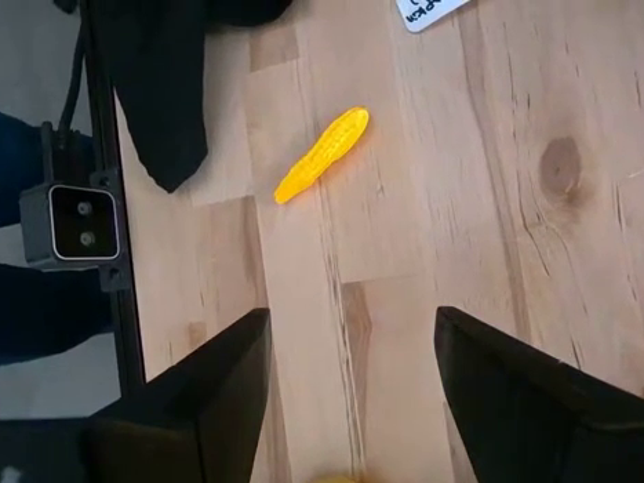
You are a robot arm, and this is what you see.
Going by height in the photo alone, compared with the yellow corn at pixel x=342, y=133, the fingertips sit lower.
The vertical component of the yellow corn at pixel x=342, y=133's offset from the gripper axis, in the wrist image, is 3 centimetres up.
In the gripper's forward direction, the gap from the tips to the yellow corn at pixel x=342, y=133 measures 13 centimetres.
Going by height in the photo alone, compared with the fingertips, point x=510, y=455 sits lower.
